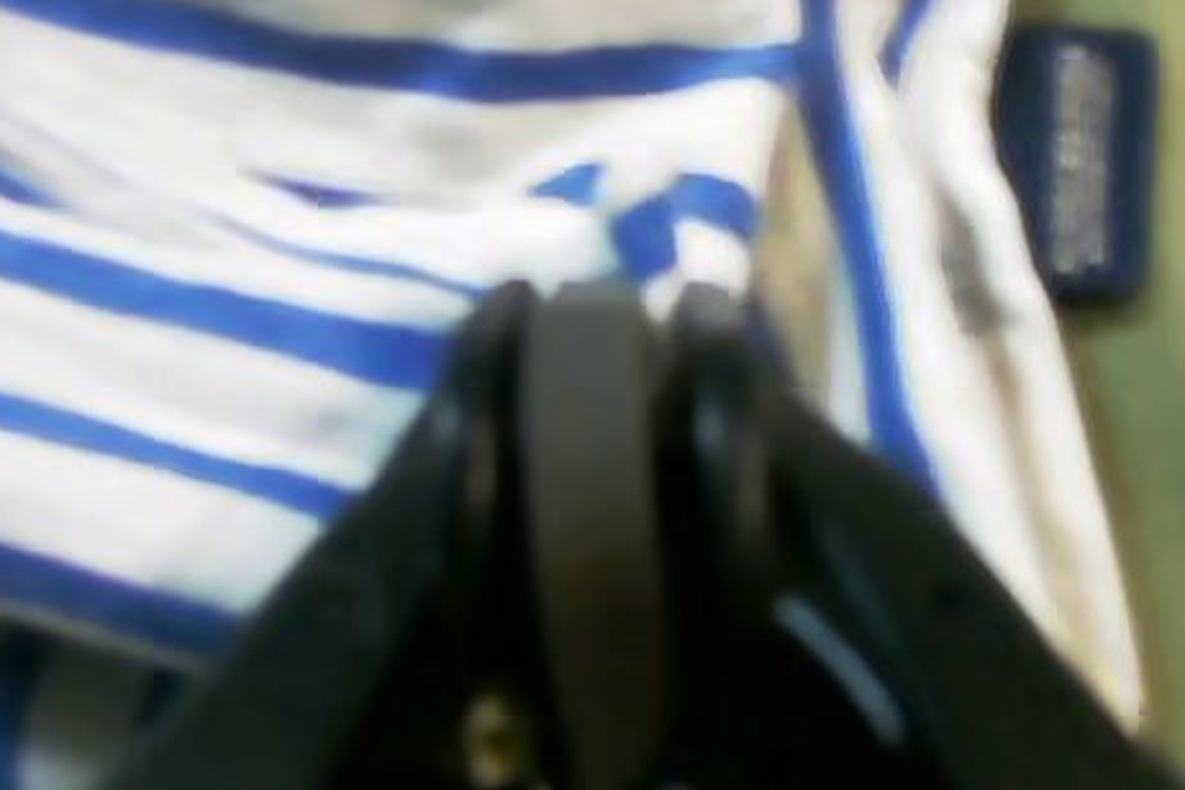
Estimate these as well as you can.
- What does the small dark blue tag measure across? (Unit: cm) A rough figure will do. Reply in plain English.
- Side to side, the width of the small dark blue tag is about 2 centimeters.
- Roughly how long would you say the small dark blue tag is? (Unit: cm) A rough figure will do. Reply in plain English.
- Taking its longest dimension, the small dark blue tag measures about 3 centimeters.
